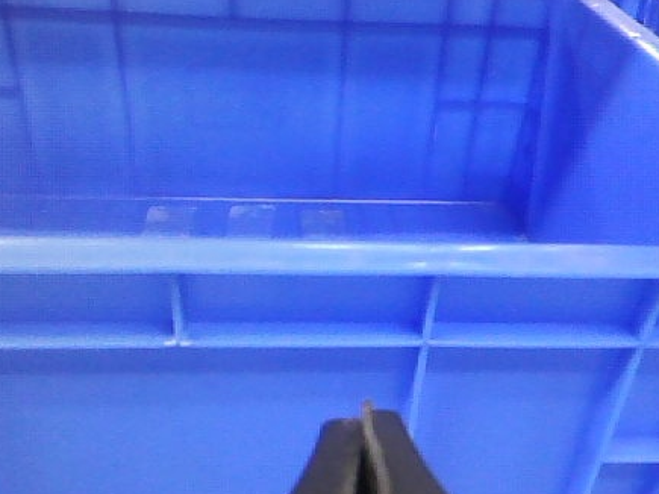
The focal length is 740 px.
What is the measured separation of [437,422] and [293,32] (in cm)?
28.9

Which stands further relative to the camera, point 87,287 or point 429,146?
point 429,146

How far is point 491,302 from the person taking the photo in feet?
0.661

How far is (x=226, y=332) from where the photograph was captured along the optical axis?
0.202m

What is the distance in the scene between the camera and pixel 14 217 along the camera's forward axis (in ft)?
1.576

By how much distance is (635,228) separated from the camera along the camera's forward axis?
348 mm

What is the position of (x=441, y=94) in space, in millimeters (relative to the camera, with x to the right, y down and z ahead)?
(71, -97, 473)

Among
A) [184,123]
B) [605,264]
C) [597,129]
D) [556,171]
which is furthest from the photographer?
[184,123]

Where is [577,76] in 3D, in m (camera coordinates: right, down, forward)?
(0.139, -0.095, 0.414)

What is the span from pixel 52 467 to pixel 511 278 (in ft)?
0.504

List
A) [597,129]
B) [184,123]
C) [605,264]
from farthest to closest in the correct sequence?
[184,123] → [597,129] → [605,264]

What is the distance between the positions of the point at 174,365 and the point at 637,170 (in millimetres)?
243

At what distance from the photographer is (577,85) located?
0.414 m

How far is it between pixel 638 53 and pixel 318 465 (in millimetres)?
319

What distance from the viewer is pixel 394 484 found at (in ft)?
0.293

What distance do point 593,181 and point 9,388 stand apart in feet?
0.991

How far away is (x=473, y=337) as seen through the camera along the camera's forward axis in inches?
8.07

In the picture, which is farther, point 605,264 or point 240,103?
point 240,103

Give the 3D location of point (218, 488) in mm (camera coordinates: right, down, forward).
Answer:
(-36, 80, 245)

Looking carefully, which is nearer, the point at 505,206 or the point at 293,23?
the point at 293,23

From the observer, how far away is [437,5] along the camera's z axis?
0.443m

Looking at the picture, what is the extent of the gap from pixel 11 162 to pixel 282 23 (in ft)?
0.646

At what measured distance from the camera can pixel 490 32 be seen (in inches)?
17.84
